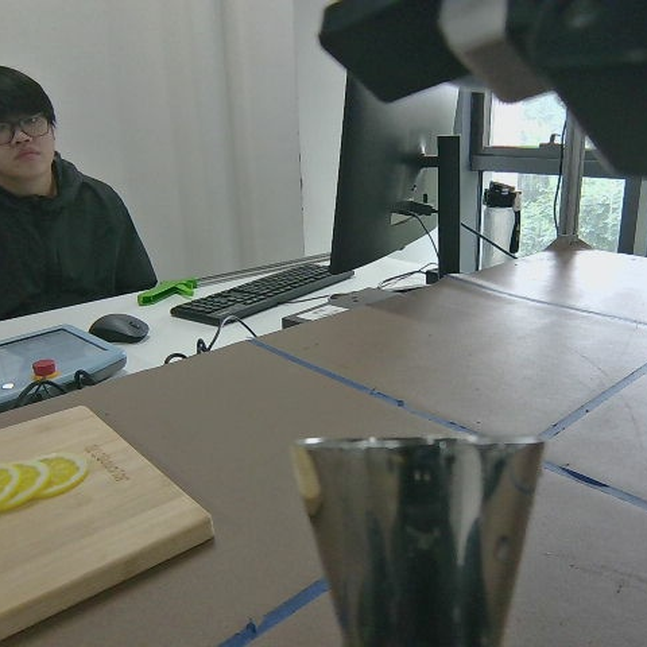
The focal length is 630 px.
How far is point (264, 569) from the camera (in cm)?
39.5
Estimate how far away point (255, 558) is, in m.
0.405
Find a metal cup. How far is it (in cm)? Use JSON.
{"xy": [419, 519], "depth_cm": 12.7}
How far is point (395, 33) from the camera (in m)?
0.113
